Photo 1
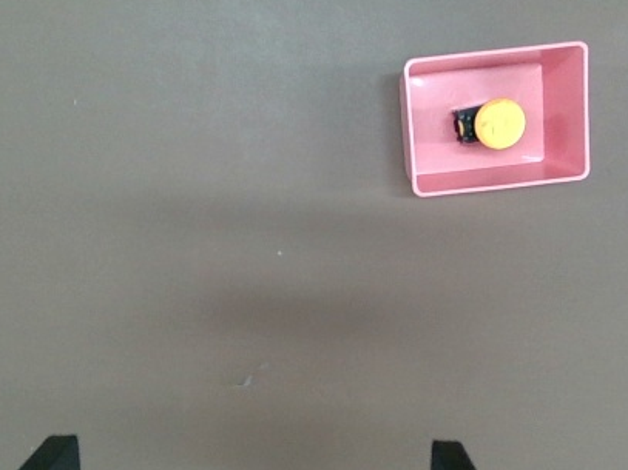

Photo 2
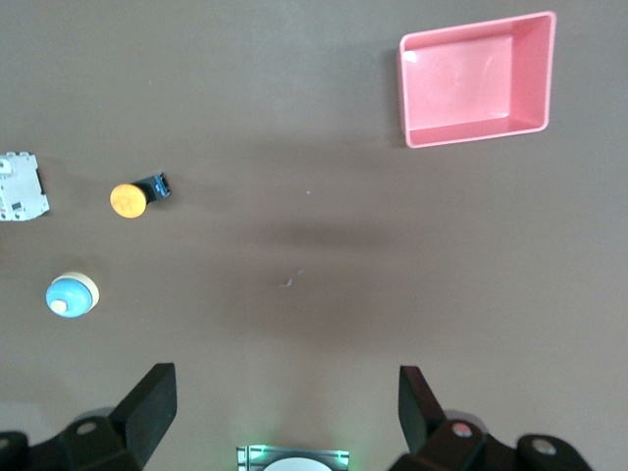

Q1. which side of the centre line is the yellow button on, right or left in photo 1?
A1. right

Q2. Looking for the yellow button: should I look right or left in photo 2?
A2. left

